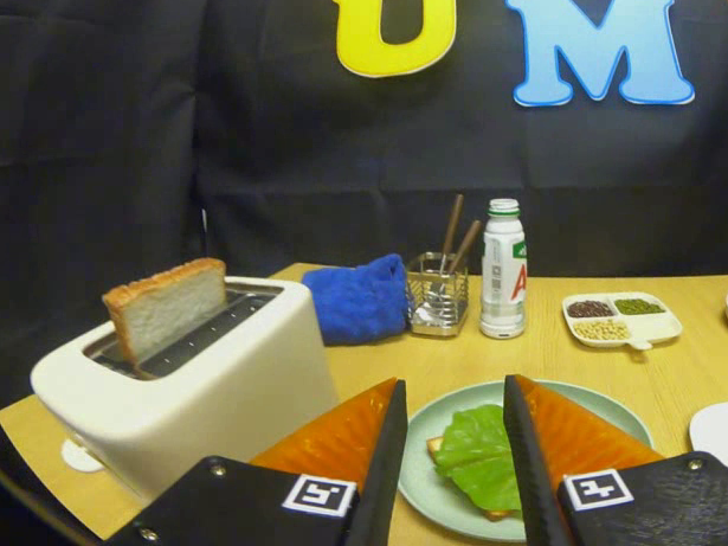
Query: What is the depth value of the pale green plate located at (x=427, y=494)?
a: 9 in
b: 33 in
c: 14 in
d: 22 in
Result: a
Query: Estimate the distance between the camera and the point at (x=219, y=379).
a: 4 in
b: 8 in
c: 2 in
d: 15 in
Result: b
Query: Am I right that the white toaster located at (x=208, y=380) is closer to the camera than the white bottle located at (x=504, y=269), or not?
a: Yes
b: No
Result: a
